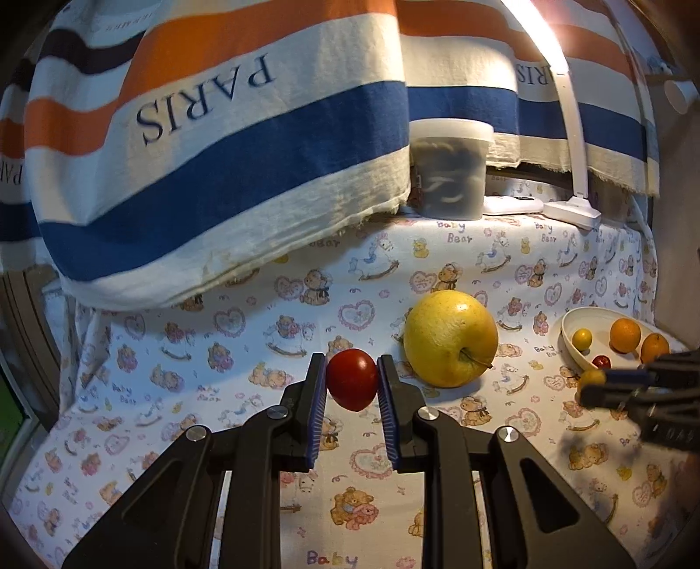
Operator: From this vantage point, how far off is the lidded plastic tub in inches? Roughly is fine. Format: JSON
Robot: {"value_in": 9}
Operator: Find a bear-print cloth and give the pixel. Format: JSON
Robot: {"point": [245, 332]}
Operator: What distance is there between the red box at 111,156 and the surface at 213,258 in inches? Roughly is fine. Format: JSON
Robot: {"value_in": null}
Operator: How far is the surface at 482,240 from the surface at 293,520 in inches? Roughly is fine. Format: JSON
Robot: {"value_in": 11}
